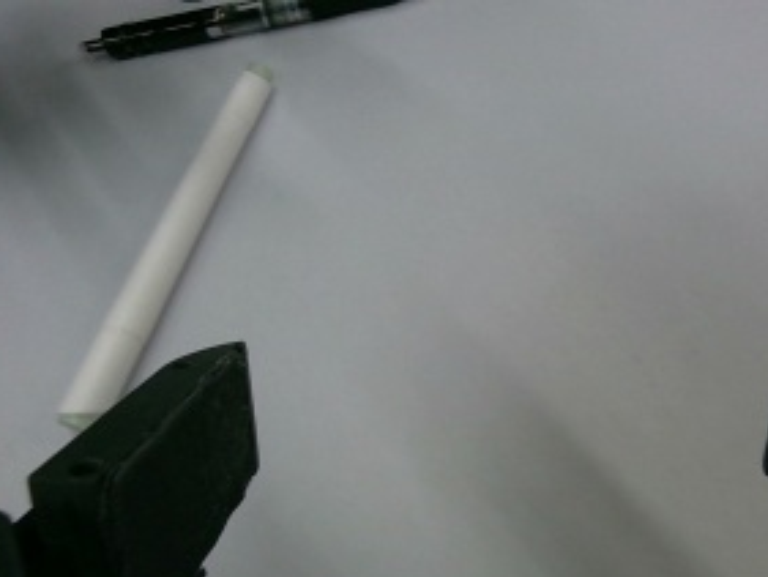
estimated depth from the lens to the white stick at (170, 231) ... 19.2 cm
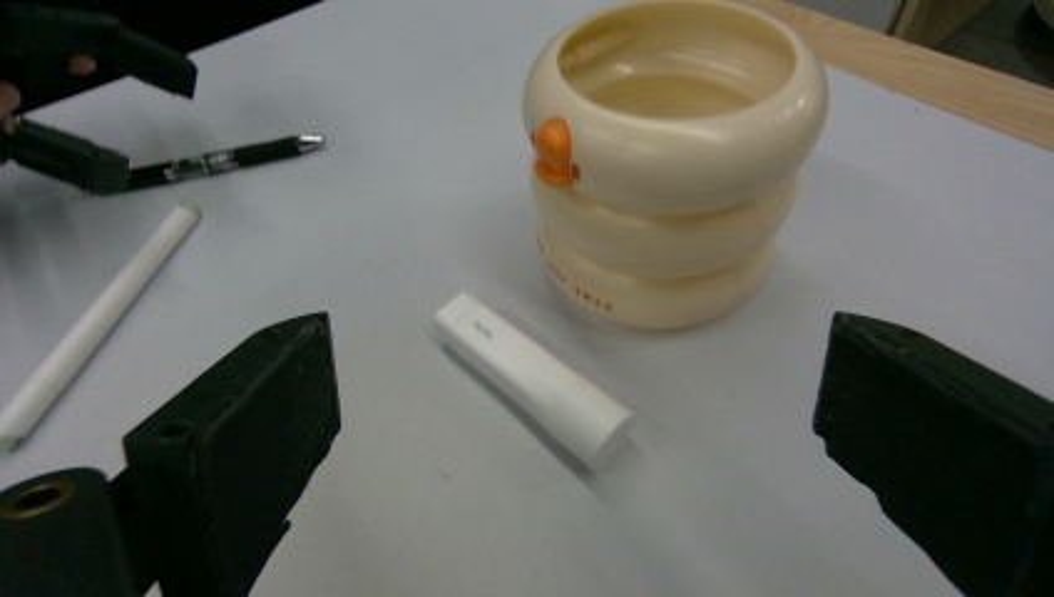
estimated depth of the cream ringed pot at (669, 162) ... 16.2 cm
